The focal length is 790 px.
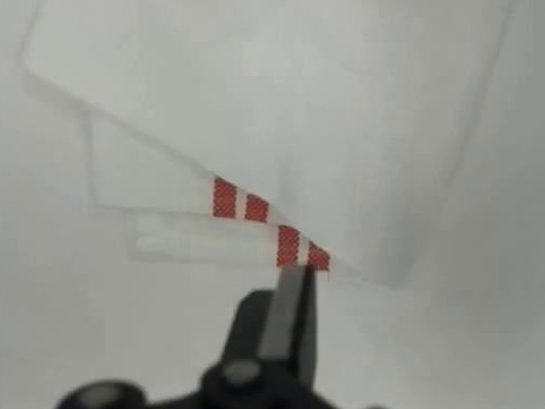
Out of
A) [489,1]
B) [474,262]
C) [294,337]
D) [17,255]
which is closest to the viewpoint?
[294,337]

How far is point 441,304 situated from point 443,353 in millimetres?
25

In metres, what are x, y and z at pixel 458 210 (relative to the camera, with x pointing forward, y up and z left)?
(0.330, -0.003, -0.080)

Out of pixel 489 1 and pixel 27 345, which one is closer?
pixel 489 1

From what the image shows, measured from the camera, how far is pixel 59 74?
0.35 metres

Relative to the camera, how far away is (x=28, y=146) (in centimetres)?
37.1

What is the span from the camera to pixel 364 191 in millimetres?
340

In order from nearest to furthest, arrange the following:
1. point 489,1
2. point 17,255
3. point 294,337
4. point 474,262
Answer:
point 294,337 < point 489,1 < point 474,262 < point 17,255

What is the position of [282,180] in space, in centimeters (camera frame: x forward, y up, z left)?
(34.7, 1.1, -0.5)

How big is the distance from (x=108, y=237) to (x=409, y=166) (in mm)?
144

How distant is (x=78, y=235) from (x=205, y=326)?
7.2 cm

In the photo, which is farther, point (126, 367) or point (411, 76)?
point (126, 367)

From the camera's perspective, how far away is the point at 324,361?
0.37 meters

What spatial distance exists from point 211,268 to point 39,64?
115 millimetres

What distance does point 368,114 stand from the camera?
1.074ft

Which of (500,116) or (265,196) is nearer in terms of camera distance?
(500,116)

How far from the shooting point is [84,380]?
410 millimetres

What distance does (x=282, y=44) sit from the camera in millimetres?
327

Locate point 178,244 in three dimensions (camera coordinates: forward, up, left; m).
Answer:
(0.370, -0.018, 0.042)

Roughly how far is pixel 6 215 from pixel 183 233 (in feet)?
0.28

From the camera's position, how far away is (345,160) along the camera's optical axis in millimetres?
337

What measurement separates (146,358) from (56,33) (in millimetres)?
158

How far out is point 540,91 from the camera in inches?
11.98
